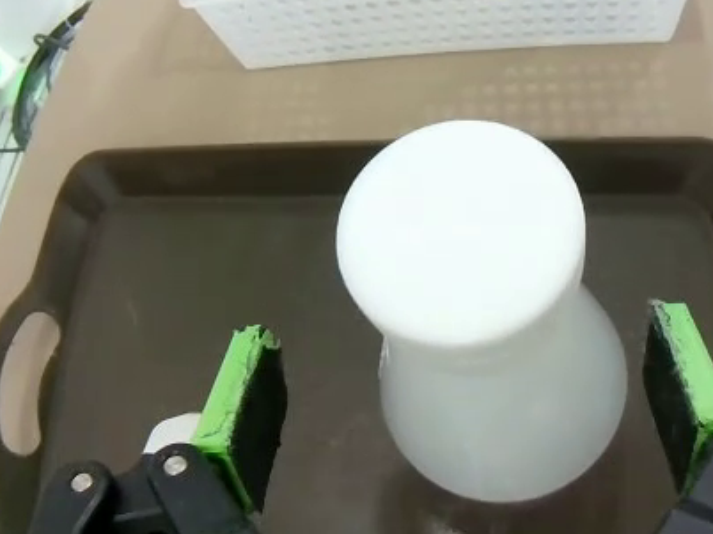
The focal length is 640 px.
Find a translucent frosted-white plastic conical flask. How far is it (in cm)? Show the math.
Pixel: (462, 222)
Endpoints: (385, 338), (580, 284)
Size in the image = √((580 − 385)² + (338 − 284)²) = 202 px
True size ≈ 3.9 cm
Depth = focal length × true size / size in the image = 640 × 3.9 / 202 = 12.4 cm
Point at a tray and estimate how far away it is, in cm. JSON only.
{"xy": [174, 247], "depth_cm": 33.7}
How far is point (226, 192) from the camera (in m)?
0.344
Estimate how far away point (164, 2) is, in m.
0.450
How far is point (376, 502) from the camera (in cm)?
25.9
